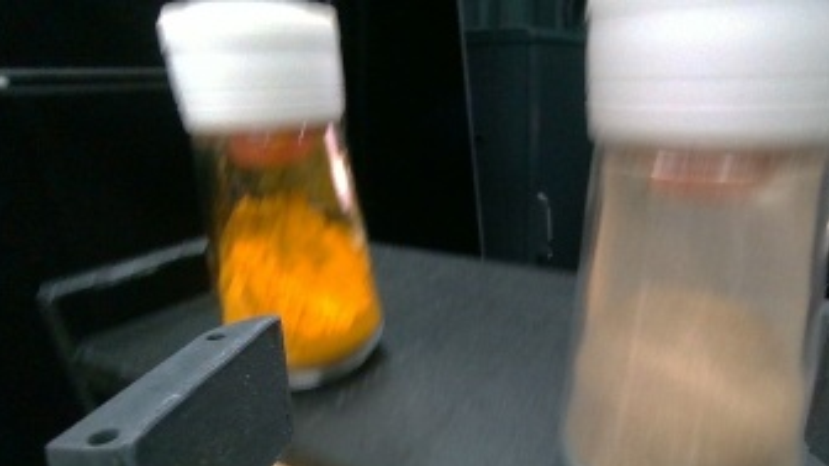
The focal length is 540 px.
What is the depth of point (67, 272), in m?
0.903
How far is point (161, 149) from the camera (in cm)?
101.9
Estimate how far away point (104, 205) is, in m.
0.942
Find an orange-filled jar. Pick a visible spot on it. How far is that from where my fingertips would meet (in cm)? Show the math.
Where the fingertips would meet: pixel (540, 327), depth ≈ 11.2 cm
Orange-filled jar: pixel (252, 57), depth ≈ 16.9 cm
Forward = object depth - fingertip depth = 16.9 - 11.2 = 5.7 cm
Right of the fingertips ≈ -8.7 cm
Down from the fingertips ≈ -8.2 cm
Straight-line distance = √(forward² + right² + down²) = √(5.7² + (-8.7)² + (-8.2)²) = 13.2 cm
